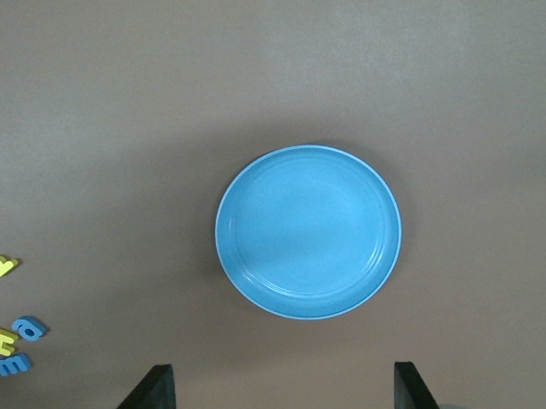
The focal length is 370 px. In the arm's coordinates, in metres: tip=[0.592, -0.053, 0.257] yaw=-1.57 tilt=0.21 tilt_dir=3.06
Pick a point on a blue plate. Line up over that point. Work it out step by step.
Blue plate: pixel (308, 231)
Going straight down, the gripper lands at: (301, 211)
Offset right in the picture ≈ 0.008 m
Offset up in the picture ≈ -0.023 m
Picture right, in the arm's axes = (cos(yaw), sin(yaw)) = (cos(-1.57), sin(-1.57)) = (0.001, -1.000)
Picture up, in the arm's axes = (-sin(yaw), cos(yaw)) = (1.000, 0.001)
Move = offset right × picture right + offset up × picture up = 0.008 × (0.001, -1.000) + (-0.023) × (1.000, 0.001) = (-0.023, -0.008) m
Target = tip + move = (0.592, -0.053) + (-0.023, -0.008) = (0.569, -0.061) m
Distance to move = √((-0.023)² + (-0.008)²) = 0.024 m
Already lined up (within 0.02 m)? 0.024 ≥ 0.02, so no
